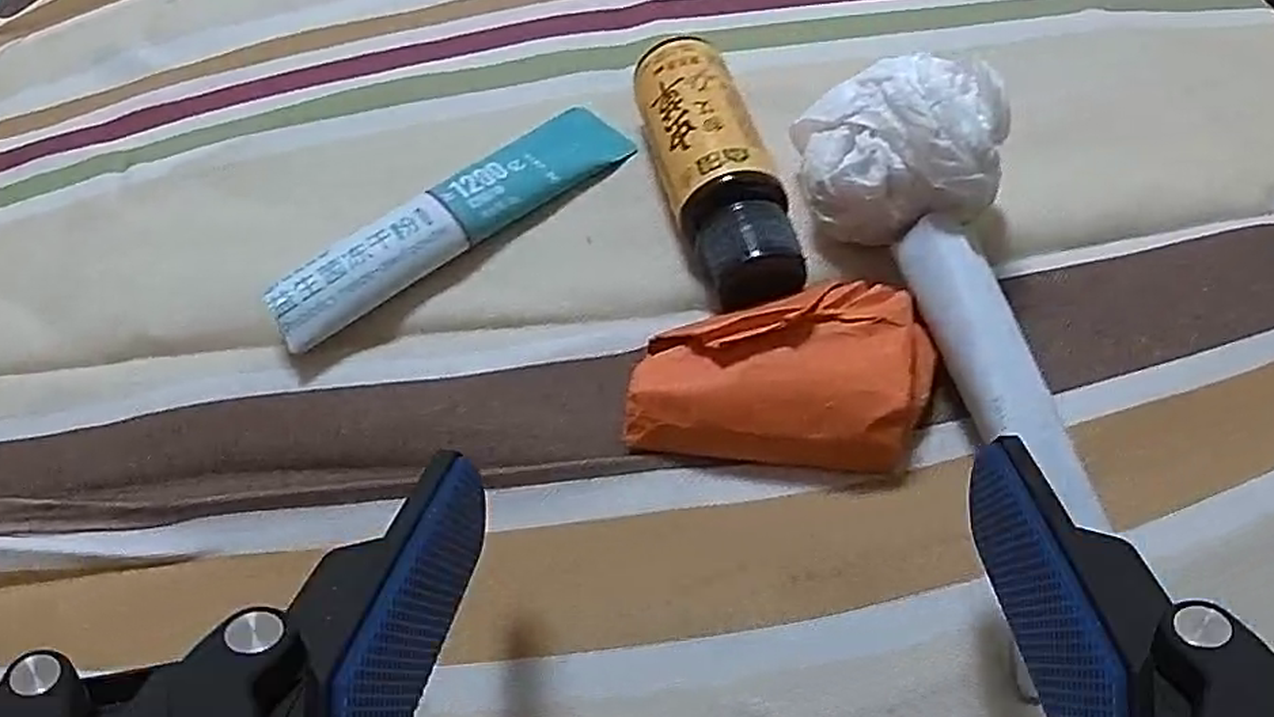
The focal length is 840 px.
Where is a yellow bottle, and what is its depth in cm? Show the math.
Position in the image: (708, 167)
Edges: (661, 192), (769, 152)
Apparent span = sqrt((769 - 661)^2 + (192 - 152)^2) = 115 px
Real span ≈ 2.4 cm
Depth = focal length * real span / apparent span = 840 * 2.4 / 115 = 17.5 cm
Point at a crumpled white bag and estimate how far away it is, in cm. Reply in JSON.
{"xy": [905, 147], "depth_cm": 15.9}
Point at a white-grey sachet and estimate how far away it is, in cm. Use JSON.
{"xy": [993, 351], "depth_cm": 14.3}
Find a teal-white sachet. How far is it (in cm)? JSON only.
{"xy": [443, 235], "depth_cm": 17.2}
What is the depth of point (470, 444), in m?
0.148
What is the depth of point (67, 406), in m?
0.147
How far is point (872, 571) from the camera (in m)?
0.132
